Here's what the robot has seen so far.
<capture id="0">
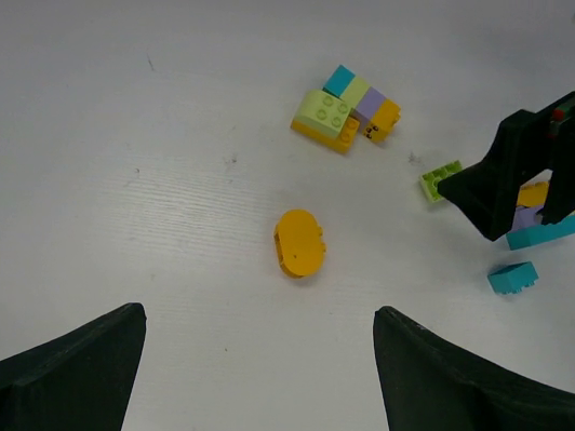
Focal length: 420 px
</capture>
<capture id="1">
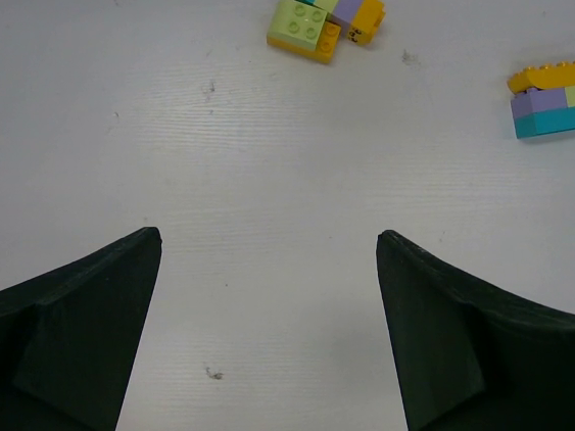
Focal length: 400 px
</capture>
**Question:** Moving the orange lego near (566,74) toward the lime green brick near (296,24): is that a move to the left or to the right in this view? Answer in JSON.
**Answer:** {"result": "left"}

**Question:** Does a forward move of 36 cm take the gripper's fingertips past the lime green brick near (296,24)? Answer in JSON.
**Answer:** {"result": true}

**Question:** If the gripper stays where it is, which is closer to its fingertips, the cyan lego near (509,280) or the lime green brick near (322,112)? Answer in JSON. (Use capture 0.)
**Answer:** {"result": "lime green brick"}

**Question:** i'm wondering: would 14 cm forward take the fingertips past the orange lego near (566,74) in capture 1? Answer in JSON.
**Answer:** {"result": false}

